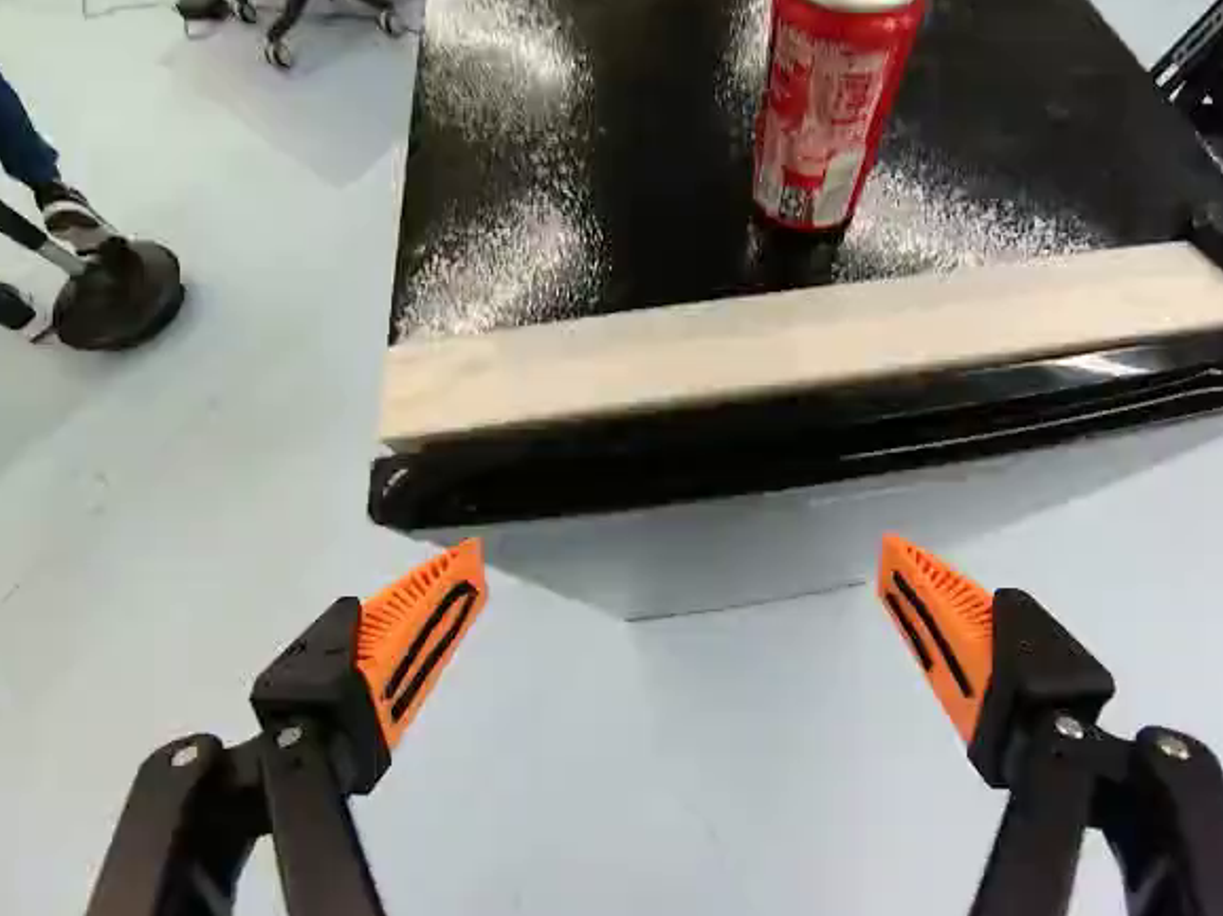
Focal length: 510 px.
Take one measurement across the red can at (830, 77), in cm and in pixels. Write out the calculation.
Actual span ≈ 5.2 cm
Opposite edges: (769, 67), (896, 88)
Span in the image = √((896 - 769)² + (88 - 67)²) = 129 px
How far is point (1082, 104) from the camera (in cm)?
30.0
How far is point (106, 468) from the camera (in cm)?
109.6
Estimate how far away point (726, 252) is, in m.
0.261
